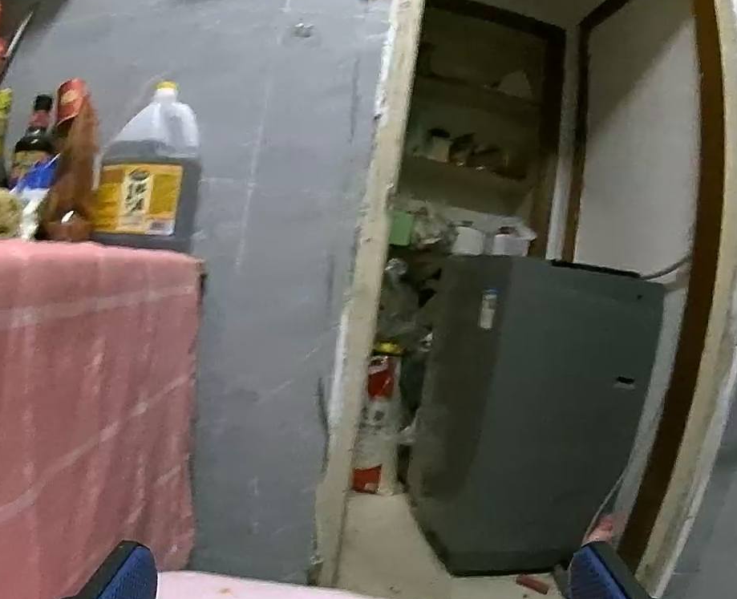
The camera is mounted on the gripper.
Question: Camera-to-surface at <230, 552> range, in millimeters? Format: JSON
Answer: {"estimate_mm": 700}

Question: Tell me the distance between the surface at <451, 92> and the surface at <124, 299>. I need it in millimeters. Format: JSON
Answer: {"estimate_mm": 1938}

Question: Tell me if the surface at <610, 378> is beyond 700 millimeters from the camera. Format: JSON
Answer: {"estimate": true}

Question: Tell me the distance from the camera to the surface at <451, 92>. I need it in millimeters. Format: JSON
Answer: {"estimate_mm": 1992}

Question: How much farther into the scene does the surface at <468, 320> lie than the surface at <119, 107>, in millimeters? Format: JSON
Answer: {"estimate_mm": 645}

